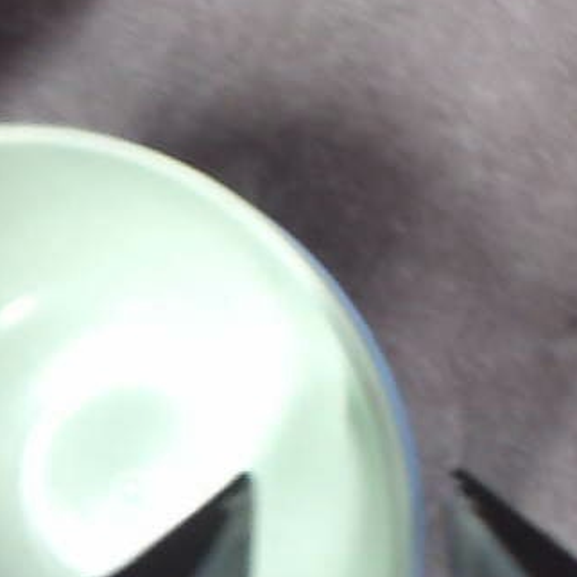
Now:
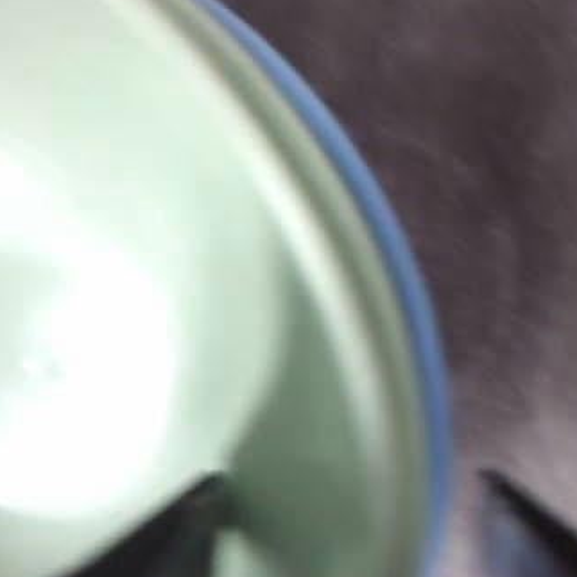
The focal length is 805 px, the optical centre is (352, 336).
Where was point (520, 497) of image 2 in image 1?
on the gripper
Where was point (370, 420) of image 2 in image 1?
moved
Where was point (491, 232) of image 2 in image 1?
[445, 414]
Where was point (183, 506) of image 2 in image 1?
on the gripper
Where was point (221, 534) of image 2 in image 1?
on the gripper
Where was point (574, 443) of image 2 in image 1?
out of view
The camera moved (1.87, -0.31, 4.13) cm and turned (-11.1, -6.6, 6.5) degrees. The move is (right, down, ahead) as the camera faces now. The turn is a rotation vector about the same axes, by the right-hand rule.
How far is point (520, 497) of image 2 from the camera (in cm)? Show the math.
In image 1: it moves with the camera, so can't triangulate
Estimated depth ≈ 12.1 cm
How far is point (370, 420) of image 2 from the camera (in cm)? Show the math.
In image 1: it moved, so can't triangulate
Estimated depth ≈ 8.8 cm
